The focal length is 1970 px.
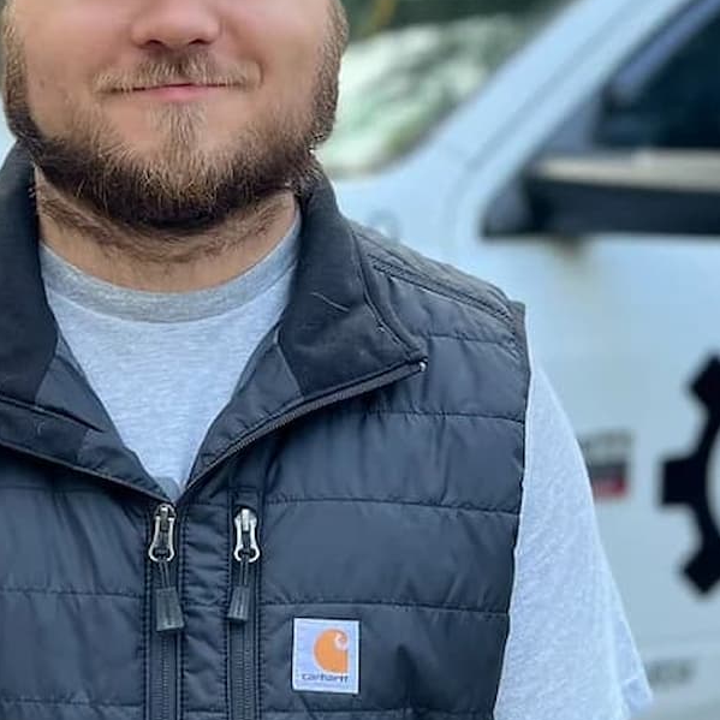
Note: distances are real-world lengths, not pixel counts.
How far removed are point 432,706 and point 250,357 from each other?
0.31m

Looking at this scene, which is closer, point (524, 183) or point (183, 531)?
point (183, 531)

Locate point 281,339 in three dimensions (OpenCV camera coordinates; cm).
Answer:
(-6, -2, 158)

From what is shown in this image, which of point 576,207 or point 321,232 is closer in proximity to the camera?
point 321,232

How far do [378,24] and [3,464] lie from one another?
8.01 ft

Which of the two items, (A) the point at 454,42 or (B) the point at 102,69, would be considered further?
(A) the point at 454,42

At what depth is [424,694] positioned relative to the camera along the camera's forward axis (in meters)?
1.56

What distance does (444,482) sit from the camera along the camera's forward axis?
62.4 inches

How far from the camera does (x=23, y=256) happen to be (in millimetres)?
1596

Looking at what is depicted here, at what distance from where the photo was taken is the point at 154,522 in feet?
4.94

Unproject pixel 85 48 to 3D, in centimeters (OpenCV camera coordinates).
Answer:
(-21, -24, 153)

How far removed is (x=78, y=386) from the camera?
60.5 inches

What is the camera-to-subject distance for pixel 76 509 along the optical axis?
1514mm

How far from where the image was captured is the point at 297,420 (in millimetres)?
1552

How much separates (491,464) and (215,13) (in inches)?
16.6

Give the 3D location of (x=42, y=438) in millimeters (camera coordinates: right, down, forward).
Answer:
(-242, 60, 1500)

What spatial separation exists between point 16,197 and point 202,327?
191mm

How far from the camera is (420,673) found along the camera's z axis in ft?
5.09

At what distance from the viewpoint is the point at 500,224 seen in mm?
3148

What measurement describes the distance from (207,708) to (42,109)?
49cm

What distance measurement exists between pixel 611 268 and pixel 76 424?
1.80 metres
